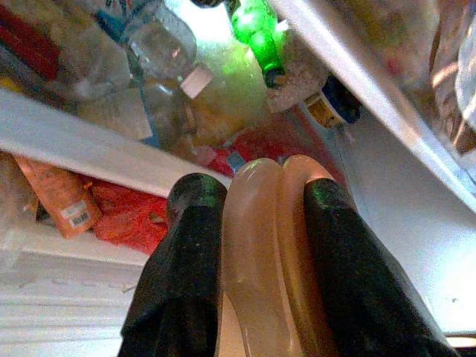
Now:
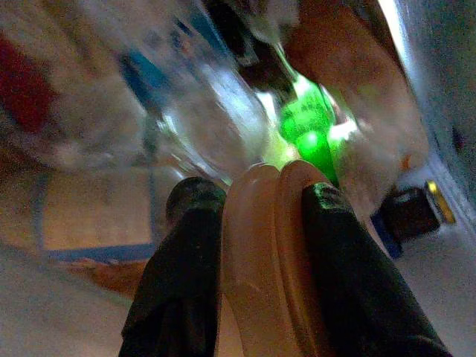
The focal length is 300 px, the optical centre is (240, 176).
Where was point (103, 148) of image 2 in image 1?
[104, 79]
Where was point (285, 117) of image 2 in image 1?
[234, 23]
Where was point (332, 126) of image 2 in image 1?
[275, 23]
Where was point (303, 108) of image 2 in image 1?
[245, 11]
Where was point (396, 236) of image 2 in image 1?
[350, 104]
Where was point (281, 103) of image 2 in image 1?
[230, 11]
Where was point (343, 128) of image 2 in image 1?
[283, 21]
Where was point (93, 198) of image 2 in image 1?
[108, 114]
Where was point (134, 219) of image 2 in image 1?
[138, 122]
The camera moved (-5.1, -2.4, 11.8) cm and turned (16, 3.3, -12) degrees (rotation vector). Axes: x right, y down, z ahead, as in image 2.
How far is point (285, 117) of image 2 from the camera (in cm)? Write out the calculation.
Same point in image 1: (234, 23)
Lens distortion: small
Without the rotation = (234, 23) rotated by (-16, -3.3, 12) degrees = (239, 117)
Parallax in x = 239 - 285 = -46 px
Pixels from centre = 239 - 240 = -1 px
Depth = (focal length × move right - pixels from centre × move ahead) / parallax = (300 × (-5.1) - (-1) × 11.8) / (-46) = (-1530 - (-11.8)) / (-46) = -1518.2 / (-46) = 33.0 cm
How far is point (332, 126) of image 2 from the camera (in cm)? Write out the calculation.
Same point in image 1: (275, 23)
Lens distortion: small
Without the rotation = (275, 23) rotated by (-16, -3.3, 12) degrees = (275, 125)
Parallax in x = 275 - 332 = -57 px
Pixels from centre = 275 - 240 = 35 px
Depth = (focal length × move right - pixels from centre × move ahead) / parallax = (300 × (-5.1) - 35 × 11.8) / (-57) = (-1530 - 413) / (-57) = -1943 / (-57) = 34.1 cm
